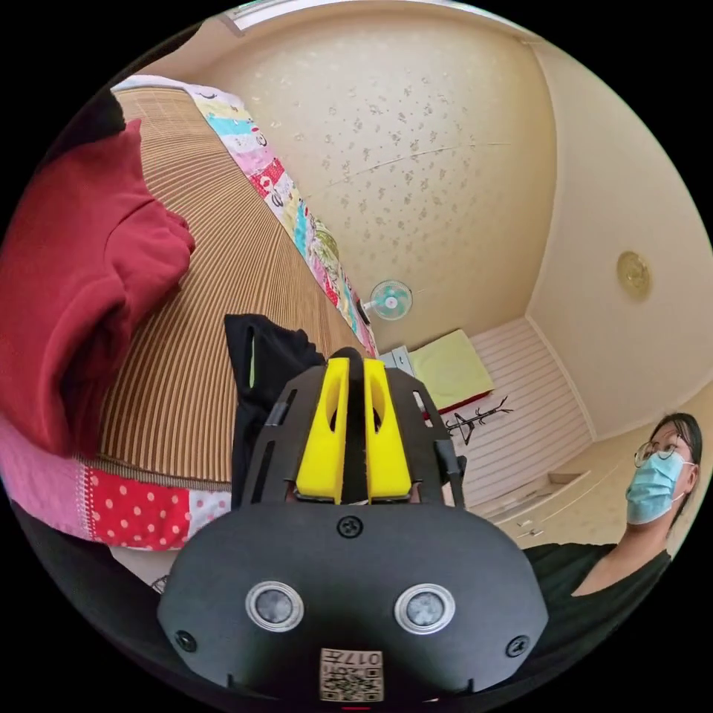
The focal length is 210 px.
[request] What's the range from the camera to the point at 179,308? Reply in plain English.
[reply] Roughly 0.23 meters from the viewpoint.
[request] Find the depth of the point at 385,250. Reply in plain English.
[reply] Around 1.76 meters.
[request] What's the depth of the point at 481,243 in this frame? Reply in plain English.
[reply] About 1.76 meters from the camera.
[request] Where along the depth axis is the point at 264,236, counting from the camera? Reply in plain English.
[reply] It's about 0.57 meters away.
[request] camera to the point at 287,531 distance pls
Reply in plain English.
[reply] I'd say 0.04 meters.
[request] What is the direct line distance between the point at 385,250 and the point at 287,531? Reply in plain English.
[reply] Approximately 2.05 meters.
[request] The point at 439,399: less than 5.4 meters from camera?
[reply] yes
